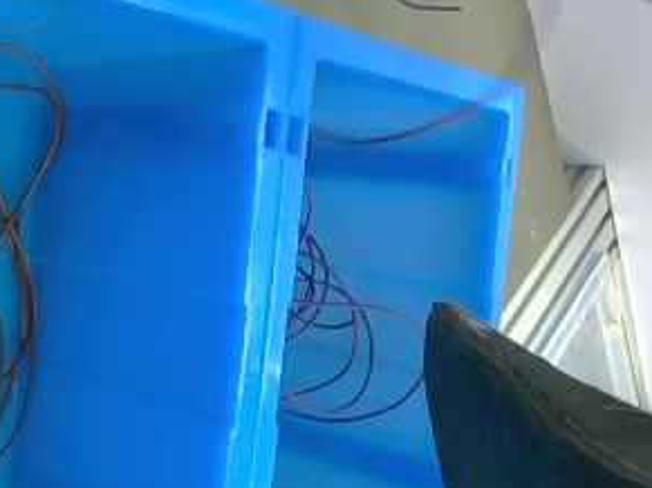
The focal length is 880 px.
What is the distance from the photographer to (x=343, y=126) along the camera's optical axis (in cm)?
38.6

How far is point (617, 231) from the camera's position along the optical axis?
29.77 inches

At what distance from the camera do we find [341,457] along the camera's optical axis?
41.9cm

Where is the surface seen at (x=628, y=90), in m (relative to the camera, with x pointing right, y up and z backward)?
(0.213, 0.110, -0.655)

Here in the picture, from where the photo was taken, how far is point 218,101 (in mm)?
260

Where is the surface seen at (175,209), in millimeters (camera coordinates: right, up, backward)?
(-47, 11, -270)

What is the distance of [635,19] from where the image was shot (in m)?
0.608

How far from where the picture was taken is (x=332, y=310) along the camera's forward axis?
16.64 inches

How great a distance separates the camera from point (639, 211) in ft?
2.380

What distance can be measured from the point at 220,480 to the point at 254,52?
126 millimetres

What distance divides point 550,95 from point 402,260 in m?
0.328

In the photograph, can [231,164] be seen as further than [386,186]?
No

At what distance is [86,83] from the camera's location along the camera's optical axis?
292 mm

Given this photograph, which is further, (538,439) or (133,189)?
(133,189)

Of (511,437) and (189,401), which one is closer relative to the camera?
(511,437)

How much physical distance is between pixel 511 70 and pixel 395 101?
0.303m

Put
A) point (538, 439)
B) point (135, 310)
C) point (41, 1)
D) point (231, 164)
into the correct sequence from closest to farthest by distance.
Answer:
point (538, 439) < point (41, 1) < point (231, 164) < point (135, 310)

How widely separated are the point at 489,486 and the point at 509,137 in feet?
0.889

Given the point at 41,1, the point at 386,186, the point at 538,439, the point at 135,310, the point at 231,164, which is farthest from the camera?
the point at 386,186

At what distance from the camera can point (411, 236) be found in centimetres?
39.9

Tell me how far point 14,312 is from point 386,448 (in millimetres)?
181

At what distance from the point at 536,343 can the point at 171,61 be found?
0.467 meters

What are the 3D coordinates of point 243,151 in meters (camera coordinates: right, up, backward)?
(-0.025, 0.027, -0.255)
